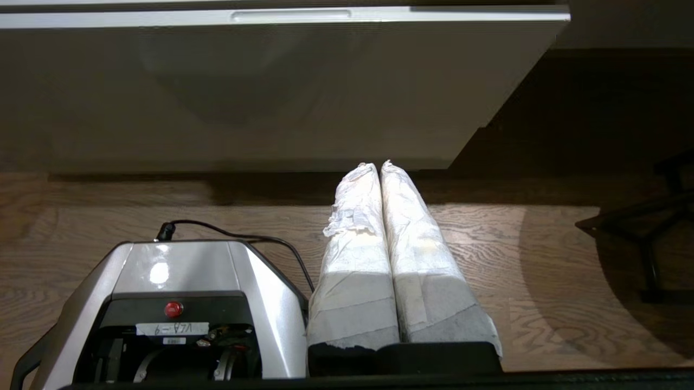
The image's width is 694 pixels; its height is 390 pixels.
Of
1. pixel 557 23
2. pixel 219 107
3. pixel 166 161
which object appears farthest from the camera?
pixel 166 161

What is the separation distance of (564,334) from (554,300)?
0.081 m

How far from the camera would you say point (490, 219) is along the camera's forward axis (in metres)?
0.867

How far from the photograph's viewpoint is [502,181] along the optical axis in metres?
0.888

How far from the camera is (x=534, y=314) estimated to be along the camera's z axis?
829 millimetres

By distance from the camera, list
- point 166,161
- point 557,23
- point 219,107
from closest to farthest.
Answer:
point 557,23 → point 219,107 → point 166,161

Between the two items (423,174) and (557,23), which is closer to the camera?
(557,23)

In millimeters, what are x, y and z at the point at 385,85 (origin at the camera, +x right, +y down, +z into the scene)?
(47, -158, 479)

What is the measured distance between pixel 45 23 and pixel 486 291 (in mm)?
890

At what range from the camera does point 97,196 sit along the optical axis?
0.928 m

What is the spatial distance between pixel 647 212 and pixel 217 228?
957mm

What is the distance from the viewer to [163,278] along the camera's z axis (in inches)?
24.23

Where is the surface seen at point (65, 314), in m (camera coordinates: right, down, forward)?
(-0.498, 0.197, 0.598)

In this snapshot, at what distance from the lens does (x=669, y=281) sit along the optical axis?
862 millimetres

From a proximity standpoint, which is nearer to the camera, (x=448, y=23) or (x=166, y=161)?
(x=448, y=23)

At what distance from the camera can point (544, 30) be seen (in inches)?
14.34

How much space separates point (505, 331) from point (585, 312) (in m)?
0.204

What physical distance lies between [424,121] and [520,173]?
439 millimetres

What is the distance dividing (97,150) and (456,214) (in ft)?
2.660

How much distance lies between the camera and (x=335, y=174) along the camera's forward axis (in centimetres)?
91.4

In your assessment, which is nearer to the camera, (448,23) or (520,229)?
(448,23)

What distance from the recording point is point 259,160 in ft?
2.526

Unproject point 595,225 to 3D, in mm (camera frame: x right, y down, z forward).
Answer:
(582, 57, 834)
